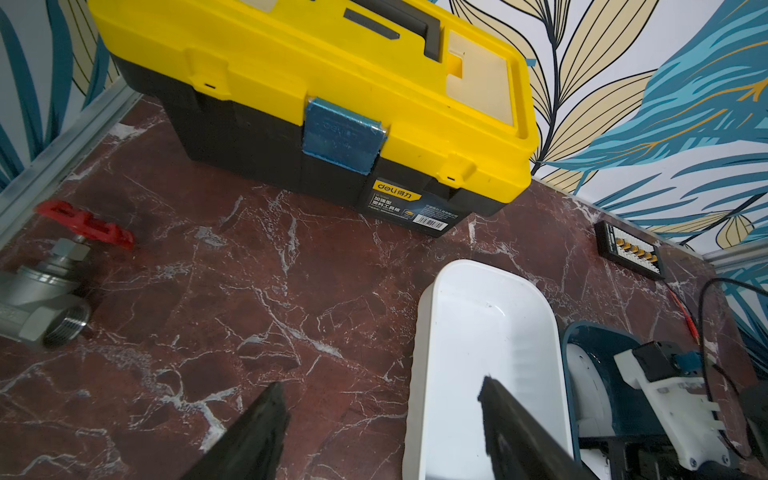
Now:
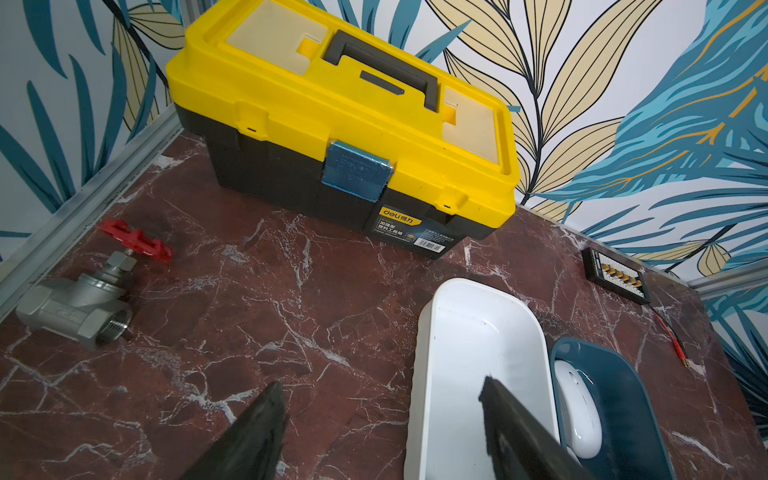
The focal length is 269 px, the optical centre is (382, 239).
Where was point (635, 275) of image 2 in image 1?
[650, 249]
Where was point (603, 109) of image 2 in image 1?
[631, 62]
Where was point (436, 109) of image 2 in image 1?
[438, 59]
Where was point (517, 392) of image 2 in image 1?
[521, 384]
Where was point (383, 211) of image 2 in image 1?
[377, 185]
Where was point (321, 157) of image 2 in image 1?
[298, 121]
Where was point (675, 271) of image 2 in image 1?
[690, 244]
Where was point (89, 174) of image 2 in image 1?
[38, 147]
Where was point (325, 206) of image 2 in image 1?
[311, 180]
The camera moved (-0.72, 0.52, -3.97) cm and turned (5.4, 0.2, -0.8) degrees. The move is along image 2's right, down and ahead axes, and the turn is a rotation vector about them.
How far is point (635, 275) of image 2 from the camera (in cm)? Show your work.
Same point in image 1: (650, 249)
Lens distortion: small
With the camera's turn undone = (650, 249) rotated by (-5.4, -0.2, 0.8) degrees = (650, 278)
Parallax in x = 650 − 635 = 15 px
Pixels from centre = 650 − 382 = 268 px
Depth = (focal length × move right − pixels from centre × move ahead) ÷ parallax = (269 × (-0.72) − 268 × (-3.97)) ÷ 15 = (-193.68 − (-1063.96)) ÷ 15 = 870.28 ÷ 15 = 58.0 cm
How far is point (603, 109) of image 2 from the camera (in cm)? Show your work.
Same point in image 1: (631, 62)
Lens distortion: small, but non-square pixels can throw off triangulation
Depth ≈ 42.6 cm
